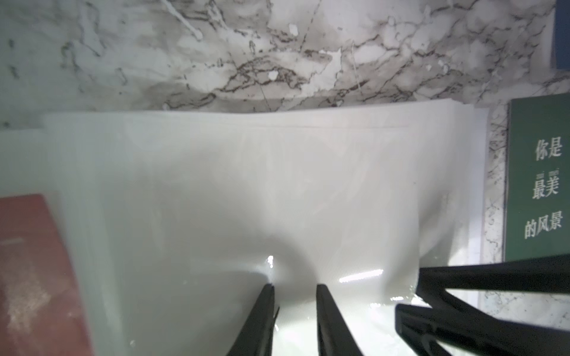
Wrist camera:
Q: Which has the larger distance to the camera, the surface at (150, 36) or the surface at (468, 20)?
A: the surface at (468, 20)
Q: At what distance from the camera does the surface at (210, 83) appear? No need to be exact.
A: 87 mm
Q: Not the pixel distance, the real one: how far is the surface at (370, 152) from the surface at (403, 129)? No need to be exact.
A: 25 mm
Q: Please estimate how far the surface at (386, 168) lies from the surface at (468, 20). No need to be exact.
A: 99 mm
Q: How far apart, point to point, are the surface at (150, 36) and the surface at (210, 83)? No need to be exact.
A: 26 mm
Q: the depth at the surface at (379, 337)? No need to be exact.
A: 124 mm
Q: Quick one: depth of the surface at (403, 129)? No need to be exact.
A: 112 mm
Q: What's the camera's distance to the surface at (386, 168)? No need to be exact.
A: 111 mm
